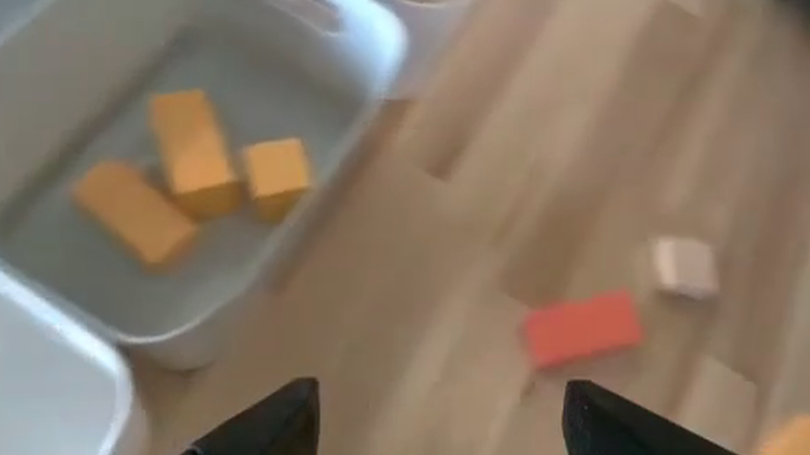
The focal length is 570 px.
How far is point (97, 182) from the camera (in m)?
0.280
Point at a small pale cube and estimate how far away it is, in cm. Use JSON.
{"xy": [681, 254], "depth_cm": 32.8}
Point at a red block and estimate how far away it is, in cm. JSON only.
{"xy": [579, 329], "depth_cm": 30.0}
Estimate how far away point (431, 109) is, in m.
0.349
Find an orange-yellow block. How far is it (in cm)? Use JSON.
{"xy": [203, 179], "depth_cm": 27.8}
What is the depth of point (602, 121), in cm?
36.8
